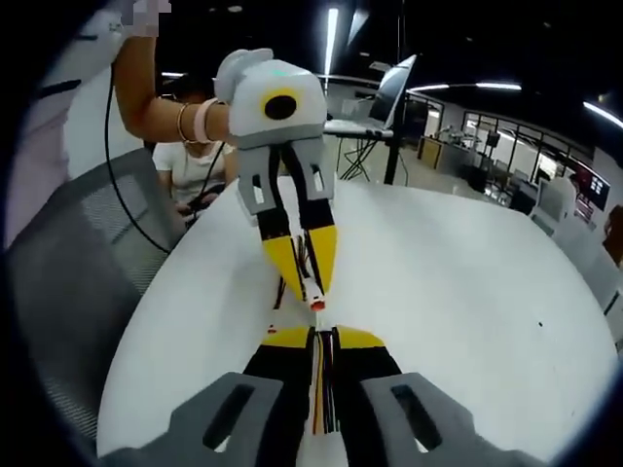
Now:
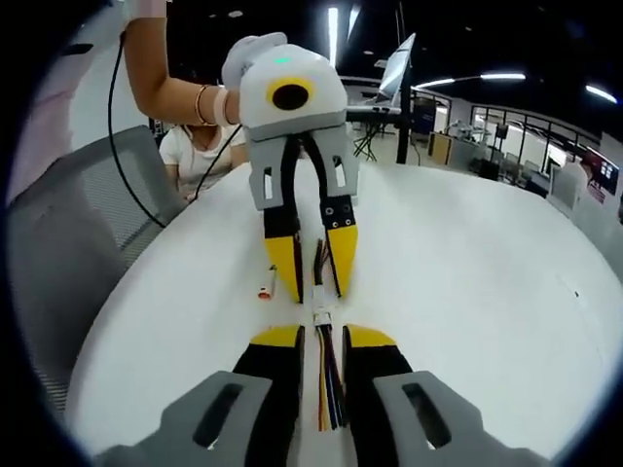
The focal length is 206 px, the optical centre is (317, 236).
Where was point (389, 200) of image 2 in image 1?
[374, 231]
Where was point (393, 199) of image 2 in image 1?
[378, 230]
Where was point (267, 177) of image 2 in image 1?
moved
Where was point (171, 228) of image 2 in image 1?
[177, 254]
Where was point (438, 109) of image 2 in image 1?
[430, 113]
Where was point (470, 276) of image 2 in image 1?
[436, 310]
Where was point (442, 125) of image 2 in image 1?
[433, 130]
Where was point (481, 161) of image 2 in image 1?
[470, 168]
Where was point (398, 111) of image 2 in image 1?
[390, 134]
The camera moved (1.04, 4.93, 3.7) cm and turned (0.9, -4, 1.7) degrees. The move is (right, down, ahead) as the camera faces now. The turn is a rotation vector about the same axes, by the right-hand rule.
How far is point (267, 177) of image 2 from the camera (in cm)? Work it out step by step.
In image 1: it moved, so can't triangulate
Depth: about 14.5 cm
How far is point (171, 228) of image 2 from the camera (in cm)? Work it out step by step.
In image 1: (177, 254)
Lens distortion: too large to triangulate
Depth: about 23.8 cm
